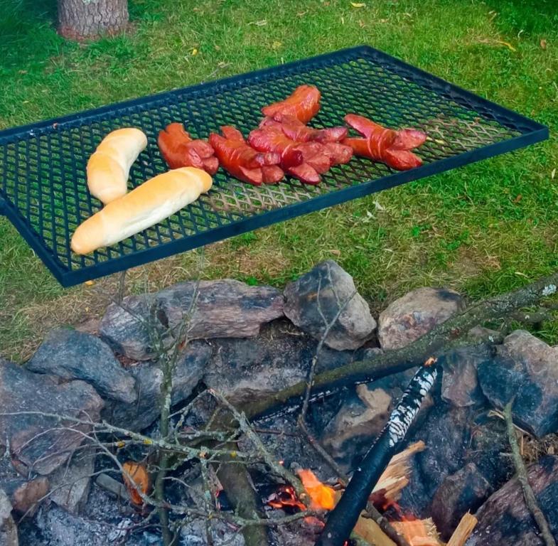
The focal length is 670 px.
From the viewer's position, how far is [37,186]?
2.27 metres

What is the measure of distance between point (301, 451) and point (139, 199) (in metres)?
1.39

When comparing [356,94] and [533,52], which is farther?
[533,52]

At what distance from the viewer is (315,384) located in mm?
2809

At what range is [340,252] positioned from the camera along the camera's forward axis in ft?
12.9

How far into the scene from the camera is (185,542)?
99.7 inches

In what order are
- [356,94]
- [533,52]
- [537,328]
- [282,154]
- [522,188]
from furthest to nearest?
[533,52] → [522,188] → [537,328] → [356,94] → [282,154]

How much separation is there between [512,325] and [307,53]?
3.51 meters

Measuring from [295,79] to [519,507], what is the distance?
1.87 metres

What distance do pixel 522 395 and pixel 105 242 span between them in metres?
1.76

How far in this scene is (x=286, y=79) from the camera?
2.81 m

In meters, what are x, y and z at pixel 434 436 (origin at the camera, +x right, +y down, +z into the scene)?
(0.63, 0.67, 2.73)

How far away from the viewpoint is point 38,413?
232cm

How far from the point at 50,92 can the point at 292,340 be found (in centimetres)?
343

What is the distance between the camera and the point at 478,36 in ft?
19.9

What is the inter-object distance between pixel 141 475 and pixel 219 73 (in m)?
3.86

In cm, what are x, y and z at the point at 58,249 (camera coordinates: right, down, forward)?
(-61, -6, 185)

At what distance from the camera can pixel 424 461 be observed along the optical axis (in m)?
2.69

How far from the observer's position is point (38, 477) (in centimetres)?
249

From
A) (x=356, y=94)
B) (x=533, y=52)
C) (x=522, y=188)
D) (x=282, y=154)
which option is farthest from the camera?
(x=533, y=52)

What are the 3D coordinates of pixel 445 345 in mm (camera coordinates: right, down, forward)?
(697, 302, 2811)
